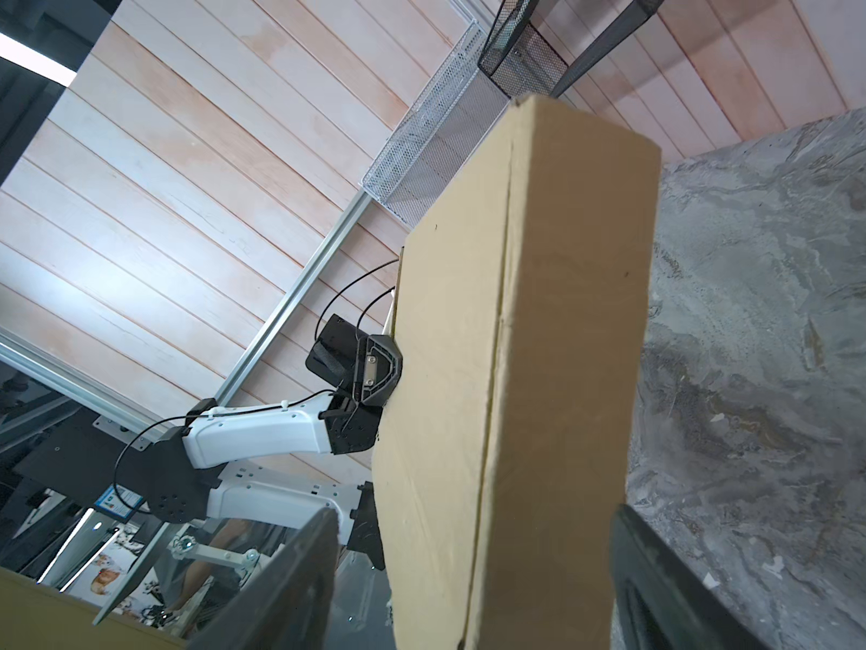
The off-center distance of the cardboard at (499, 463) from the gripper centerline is 9 millimetres to the right.
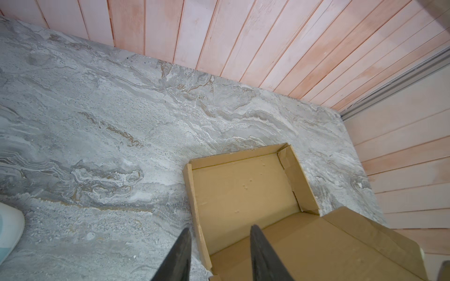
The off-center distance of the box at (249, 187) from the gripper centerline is 72 millimetres to the right.
